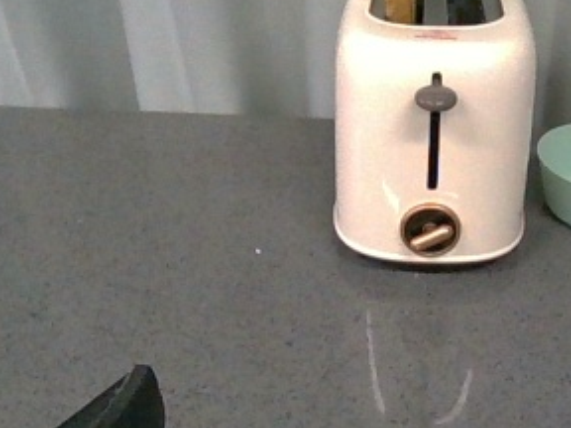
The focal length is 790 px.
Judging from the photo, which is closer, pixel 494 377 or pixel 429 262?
pixel 494 377

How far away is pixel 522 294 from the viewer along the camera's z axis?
1.692ft

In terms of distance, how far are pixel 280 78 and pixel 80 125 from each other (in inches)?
7.79

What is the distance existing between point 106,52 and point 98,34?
0.059 feet

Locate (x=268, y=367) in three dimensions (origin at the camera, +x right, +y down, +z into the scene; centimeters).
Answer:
(-0.9, 9.1, 47.1)

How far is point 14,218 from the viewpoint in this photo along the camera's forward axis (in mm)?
646

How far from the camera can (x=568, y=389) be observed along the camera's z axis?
434 millimetres

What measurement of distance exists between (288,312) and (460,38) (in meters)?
0.203

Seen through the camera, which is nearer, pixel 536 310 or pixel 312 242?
pixel 536 310

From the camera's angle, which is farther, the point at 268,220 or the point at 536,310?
the point at 268,220

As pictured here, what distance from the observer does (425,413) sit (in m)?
0.428

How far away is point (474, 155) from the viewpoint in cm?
47.8

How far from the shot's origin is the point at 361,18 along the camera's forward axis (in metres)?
0.497

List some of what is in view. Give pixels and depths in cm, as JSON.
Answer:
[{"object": "cream toaster", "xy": [435, 113], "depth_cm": 46.1}]

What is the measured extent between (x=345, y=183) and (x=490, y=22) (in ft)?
0.459

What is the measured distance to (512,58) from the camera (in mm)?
458

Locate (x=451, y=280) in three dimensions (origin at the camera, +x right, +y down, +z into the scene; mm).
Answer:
(114, 46, 535)

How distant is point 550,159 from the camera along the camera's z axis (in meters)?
0.620
